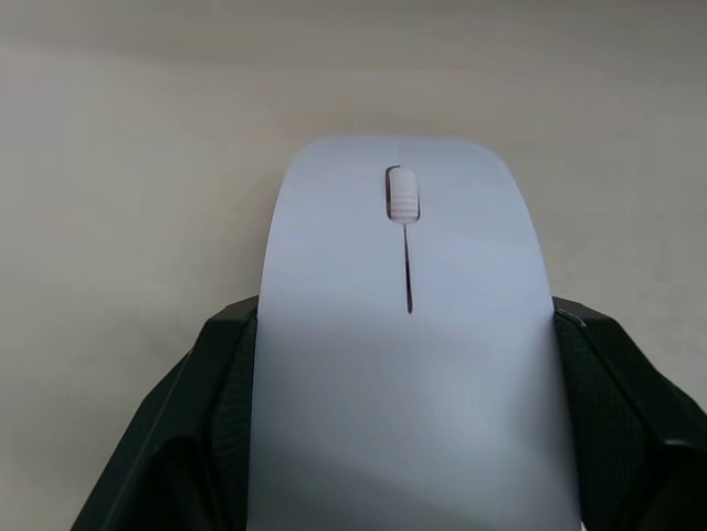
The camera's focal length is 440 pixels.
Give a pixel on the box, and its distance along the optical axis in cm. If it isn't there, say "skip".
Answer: skip
Tell me the distance between pixel x=134, y=441 and the mouse at x=403, y=331. Report lengths in cm. Use a full sentence. If it isn't there, say "skip".
Answer: As the crow flies, pixel x=134, y=441 to the mouse at x=403, y=331 is 4.6 cm.
